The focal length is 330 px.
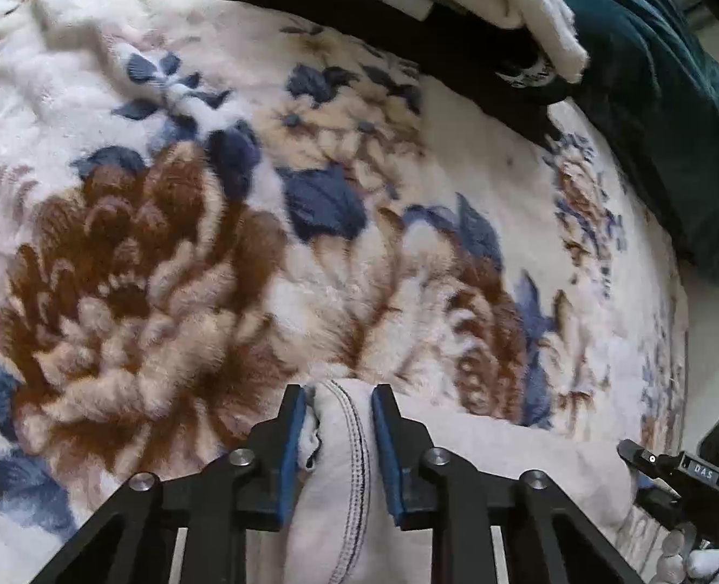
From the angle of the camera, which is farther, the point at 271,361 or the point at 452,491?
the point at 271,361

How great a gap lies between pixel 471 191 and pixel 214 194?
160mm

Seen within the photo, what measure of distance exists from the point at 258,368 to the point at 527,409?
0.172 metres

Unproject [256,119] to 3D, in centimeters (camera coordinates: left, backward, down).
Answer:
(5.0, -14.6, -8.7)

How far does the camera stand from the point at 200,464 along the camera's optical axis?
4.14 inches

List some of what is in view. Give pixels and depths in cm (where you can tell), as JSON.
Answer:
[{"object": "garment", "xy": [333, 523]}, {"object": "floral blanket", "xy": [143, 263], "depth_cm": 11.1}]

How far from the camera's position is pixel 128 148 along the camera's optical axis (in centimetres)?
11.4

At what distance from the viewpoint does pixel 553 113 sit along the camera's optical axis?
0.302 meters

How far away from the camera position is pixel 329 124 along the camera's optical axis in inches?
6.48

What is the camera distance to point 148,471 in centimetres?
9.4

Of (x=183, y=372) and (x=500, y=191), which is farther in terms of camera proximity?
(x=500, y=191)

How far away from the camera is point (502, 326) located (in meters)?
0.193

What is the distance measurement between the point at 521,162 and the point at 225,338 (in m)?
0.265

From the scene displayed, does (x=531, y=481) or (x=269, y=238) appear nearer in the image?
(x=531, y=481)

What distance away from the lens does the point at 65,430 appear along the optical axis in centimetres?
8.2

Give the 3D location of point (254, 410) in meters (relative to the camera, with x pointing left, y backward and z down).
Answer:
(0.041, -0.120, 0.047)

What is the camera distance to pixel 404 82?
0.203 m

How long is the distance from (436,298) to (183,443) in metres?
0.139
